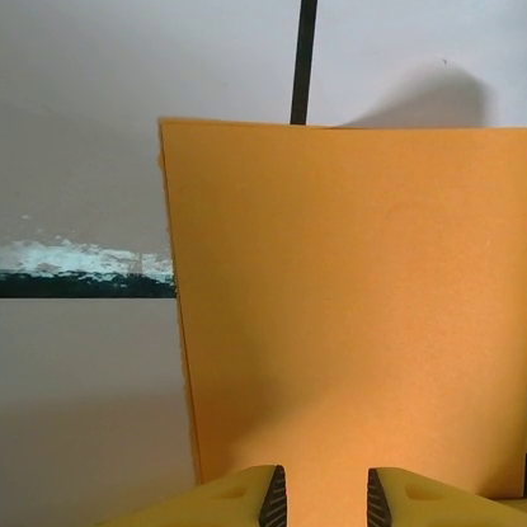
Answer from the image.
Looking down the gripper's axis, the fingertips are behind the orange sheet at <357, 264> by 3.4 cm.
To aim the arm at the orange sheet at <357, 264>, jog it 0.7 cm to the right and 3.1 cm up.
